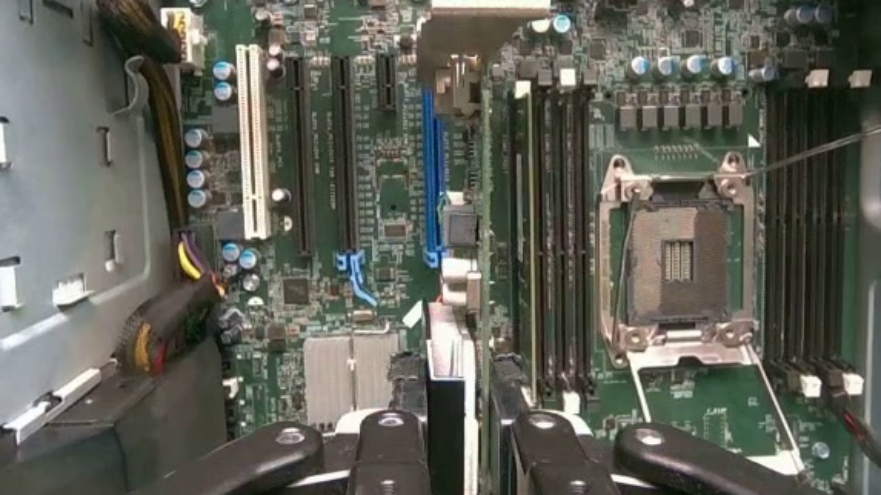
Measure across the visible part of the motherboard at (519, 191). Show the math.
True size ≈ 31.8 cm
Opposite edges: (189, 183), (856, 201)
Size in the image = √((856 - 189)² + (201 - 183)²) = 667 px
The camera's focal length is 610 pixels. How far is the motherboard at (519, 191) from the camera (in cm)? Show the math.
Depth = focal length · true size / size in the image = 610 · 31.8 / 667 = 29.1 cm
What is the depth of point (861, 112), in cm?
29.0
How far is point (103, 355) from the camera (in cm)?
21.3
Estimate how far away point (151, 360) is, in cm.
21.5
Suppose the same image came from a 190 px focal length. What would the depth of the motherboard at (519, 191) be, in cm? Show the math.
Depth = focal length · true size / size in the image = 190 · 31.8 / 667 = 9.1 cm
